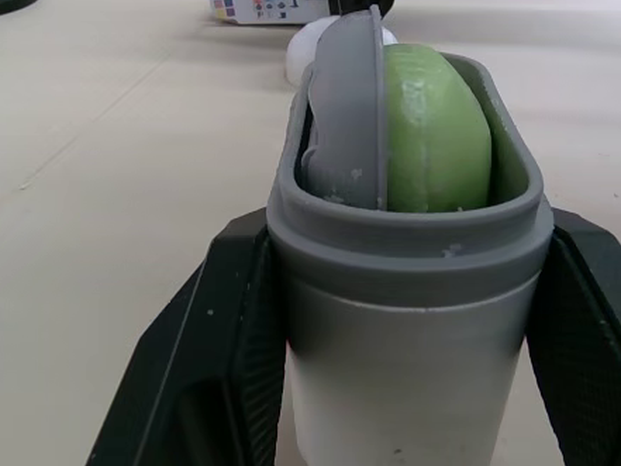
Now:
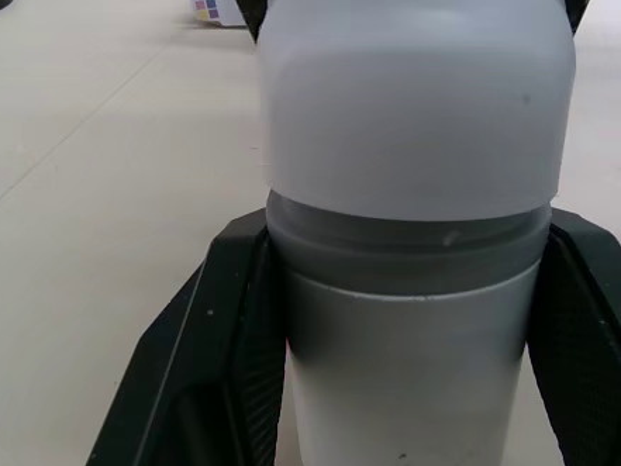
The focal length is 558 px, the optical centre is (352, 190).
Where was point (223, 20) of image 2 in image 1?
[239, 18]
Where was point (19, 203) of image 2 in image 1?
[55, 175]
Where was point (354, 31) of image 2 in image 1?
moved
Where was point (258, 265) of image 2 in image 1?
on the gripper
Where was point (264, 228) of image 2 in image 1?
on the gripper
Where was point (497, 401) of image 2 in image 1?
on the gripper
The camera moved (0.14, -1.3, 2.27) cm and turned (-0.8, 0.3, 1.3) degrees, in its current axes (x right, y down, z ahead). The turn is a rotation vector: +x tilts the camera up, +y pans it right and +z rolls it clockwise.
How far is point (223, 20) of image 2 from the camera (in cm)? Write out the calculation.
Match in image 1: (239, 18)
Lens distortion: small
Without the rotation = (239, 18) rotated by (0.8, -0.3, -1.3) degrees = (231, 12)
Shift in x = 231 − 223 = 8 px, too small to triangulate
Estimated depth ≈ 39.5 cm
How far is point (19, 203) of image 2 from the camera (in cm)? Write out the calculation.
Match in image 1: (55, 175)
Lens distortion: small
Without the rotation = (55, 175) rotated by (0.8, -0.3, -1.3) degrees = (51, 174)
Shift in x = 51 − 19 = 32 px
Pixels from centre = 51 − 352 = -301 px
Depth = (focal length × move right − pixels from centre × move ahead) ÷ shift = (558 × 0.14 − (-301) × 2.27) ÷ 32 = (78.12 − (-683.27)) ÷ 32 = 761.39 ÷ 32 = 23.8 cm
